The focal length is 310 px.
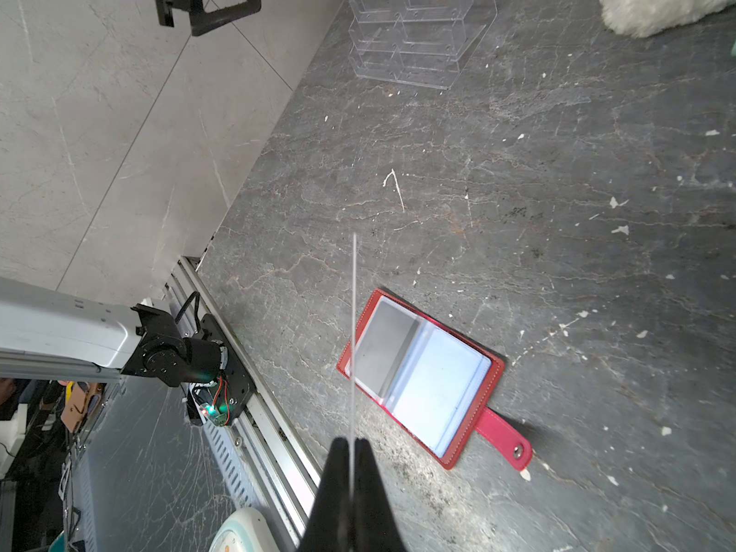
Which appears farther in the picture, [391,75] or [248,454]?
[391,75]

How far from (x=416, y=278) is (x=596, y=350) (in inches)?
6.73

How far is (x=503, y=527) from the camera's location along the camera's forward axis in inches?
9.90

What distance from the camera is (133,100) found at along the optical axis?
1.745 ft

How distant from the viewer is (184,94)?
0.579 m

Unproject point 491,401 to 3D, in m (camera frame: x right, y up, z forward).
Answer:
(0.109, -0.105, 0.281)

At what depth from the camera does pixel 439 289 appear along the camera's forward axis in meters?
0.338

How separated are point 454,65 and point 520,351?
1.148 feet

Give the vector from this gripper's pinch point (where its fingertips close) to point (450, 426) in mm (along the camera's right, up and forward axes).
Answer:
(80, -77, 191)

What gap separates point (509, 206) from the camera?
323mm

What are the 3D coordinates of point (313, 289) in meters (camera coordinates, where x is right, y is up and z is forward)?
(-0.080, -0.018, 0.439)

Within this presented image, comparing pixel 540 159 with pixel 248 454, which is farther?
pixel 248 454

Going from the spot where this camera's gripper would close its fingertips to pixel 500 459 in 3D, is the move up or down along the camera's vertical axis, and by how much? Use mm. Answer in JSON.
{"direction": "down", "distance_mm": 94}

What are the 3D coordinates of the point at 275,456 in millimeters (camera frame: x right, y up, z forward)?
(-120, -217, 391)

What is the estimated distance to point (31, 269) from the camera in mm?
535

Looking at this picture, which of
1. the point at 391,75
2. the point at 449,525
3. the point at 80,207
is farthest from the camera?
the point at 80,207

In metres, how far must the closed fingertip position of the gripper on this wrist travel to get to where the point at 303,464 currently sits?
0.324

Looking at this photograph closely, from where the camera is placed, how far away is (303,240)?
0.482 m

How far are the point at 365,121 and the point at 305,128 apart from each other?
0.144 m

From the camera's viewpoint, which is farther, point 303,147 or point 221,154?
point 221,154

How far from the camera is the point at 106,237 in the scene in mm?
590

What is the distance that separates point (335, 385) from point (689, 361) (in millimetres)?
310

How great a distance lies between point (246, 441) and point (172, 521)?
190 mm

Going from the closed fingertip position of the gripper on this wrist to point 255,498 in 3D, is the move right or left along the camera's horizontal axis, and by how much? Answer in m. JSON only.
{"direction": "left", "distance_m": 0.137}

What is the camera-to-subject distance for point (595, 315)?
0.854 ft

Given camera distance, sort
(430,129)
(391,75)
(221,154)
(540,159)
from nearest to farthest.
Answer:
1. (540,159)
2. (430,129)
3. (391,75)
4. (221,154)

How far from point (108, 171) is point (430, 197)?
23.28 inches
